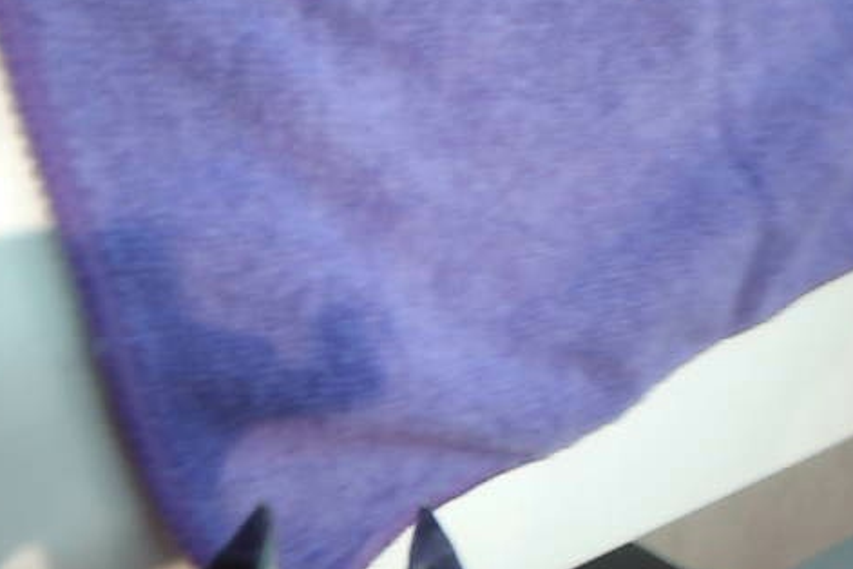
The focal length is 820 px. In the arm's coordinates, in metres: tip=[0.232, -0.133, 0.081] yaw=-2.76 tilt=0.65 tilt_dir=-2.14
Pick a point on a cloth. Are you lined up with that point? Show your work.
Cloth: at (466, 135)
Going straight down, the gripper lands at: (202, 387)
Error right in the image ≈ 0.052 m
Error up in the image ≈ 0.043 m
Image right, in the arm's axes = (cos(yaw), sin(yaw)) = (cos(-2.76), sin(-2.76)) = (-0.928, -0.372)
Image up, in the arm's axes = (-sin(yaw), cos(yaw)) = (0.372, -0.928)
Move = error right × image right + error up × image up = 0.052 × (-0.928, -0.372) + 0.043 × (0.372, -0.928) = (-0.032, -0.059) m
New position = tip + move = (0.232, -0.133) + (-0.032, -0.059) = (0.200, -0.192) m
Length of the move = √((-0.032)² + (-0.059)²) = 0.067 m
Lined up (within 0.02 m)? 0.067 ≥ 0.02, so no
